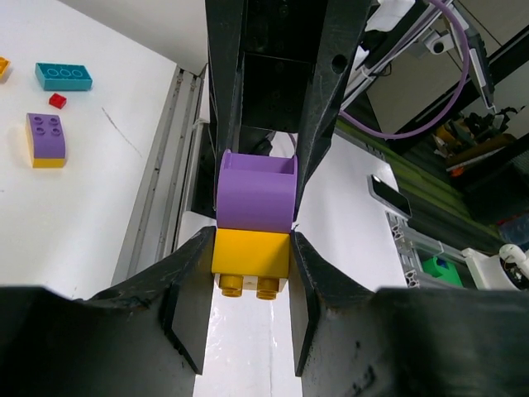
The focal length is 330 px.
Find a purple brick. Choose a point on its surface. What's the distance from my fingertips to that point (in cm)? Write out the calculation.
Where the fingertips would meet: at (251, 237), depth ≈ 14.9 cm
Purple brick: at (46, 128), depth ≈ 38.0 cm
Forward = object depth - fingertip depth = 38.0 - 14.9 = 23.1 cm
Right of the fingertips ≈ -25.1 cm
Down from the fingertips ≈ -10.3 cm
Distance = √(forward² + right² + down²) = √(23.1² + (-25.1)² + (-10.3)²) = 35.6 cm
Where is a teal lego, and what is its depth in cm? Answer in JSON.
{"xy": [55, 76], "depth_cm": 44.9}
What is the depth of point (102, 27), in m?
0.593
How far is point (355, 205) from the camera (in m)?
0.754
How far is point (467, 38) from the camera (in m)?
0.586
